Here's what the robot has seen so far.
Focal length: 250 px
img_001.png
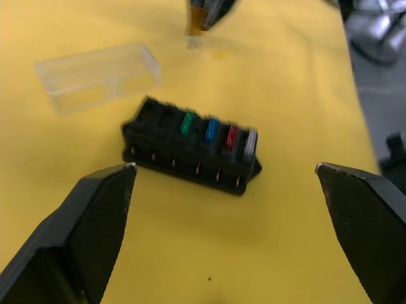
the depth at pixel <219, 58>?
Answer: About 26.7 cm.
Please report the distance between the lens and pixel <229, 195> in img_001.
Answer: 17.7 cm or so.
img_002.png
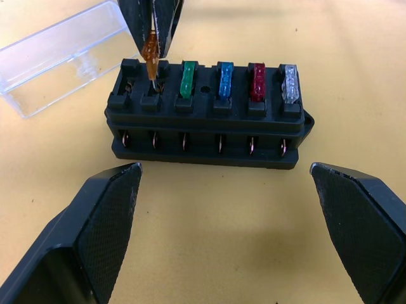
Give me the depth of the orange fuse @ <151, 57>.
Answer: That's 10.2 cm.
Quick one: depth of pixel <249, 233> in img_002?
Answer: Maybe 10.9 cm.
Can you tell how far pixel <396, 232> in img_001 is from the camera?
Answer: It's 6.0 cm away.
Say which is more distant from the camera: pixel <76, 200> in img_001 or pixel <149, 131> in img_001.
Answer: The more distant is pixel <149, 131> in img_001.
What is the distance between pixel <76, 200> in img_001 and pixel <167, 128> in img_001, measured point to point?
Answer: That's roughly 10.5 cm.
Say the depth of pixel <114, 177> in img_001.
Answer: It's 7.7 cm away.
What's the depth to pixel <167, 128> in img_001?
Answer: Roughly 16.6 cm from the viewpoint.
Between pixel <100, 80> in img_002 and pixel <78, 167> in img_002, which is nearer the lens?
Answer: Pixel <78, 167> in img_002, I think.
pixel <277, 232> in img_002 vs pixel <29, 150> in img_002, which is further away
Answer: Pixel <29, 150> in img_002.
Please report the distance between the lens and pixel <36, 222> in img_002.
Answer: The camera is 11.6 cm from pixel <36, 222> in img_002.
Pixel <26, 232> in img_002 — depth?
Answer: 11.4 cm.
